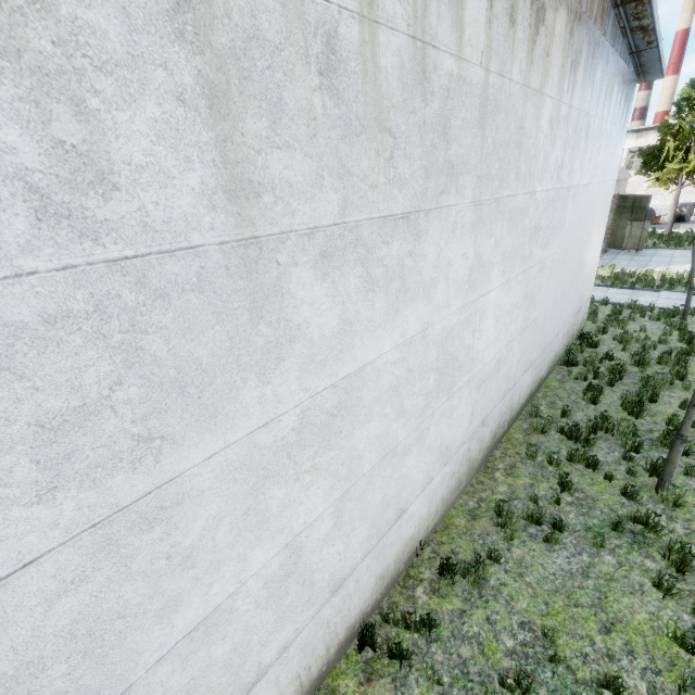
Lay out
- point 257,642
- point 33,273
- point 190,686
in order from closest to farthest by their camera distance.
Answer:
1. point 33,273
2. point 190,686
3. point 257,642

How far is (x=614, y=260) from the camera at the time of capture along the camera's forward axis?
23797 millimetres

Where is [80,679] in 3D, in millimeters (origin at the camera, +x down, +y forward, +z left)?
(1991, 2086, 1600)

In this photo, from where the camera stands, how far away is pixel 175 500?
2.28 meters

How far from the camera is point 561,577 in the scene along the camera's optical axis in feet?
17.3

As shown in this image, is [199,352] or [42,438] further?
[199,352]

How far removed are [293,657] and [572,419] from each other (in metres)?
8.02

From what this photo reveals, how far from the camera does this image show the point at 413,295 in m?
3.87

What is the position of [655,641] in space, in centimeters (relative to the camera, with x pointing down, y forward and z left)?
(377, 446, -395)

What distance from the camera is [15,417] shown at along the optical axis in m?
1.59

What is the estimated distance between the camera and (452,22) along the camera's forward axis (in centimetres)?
329

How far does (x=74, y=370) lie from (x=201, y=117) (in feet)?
4.86

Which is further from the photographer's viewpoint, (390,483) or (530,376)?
(530,376)

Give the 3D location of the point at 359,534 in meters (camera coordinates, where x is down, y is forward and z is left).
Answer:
(2.26, 4.19, -0.15)

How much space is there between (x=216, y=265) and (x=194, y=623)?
2666 mm

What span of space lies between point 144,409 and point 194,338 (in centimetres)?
49

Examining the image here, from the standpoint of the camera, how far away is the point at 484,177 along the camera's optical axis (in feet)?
14.8

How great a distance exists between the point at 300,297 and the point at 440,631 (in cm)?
500

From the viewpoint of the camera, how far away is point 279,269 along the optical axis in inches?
97.7

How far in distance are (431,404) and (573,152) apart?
6.44m

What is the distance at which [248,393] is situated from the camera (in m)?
2.52

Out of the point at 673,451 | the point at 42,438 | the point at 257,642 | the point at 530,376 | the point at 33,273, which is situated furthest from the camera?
the point at 530,376

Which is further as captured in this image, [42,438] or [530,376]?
[530,376]
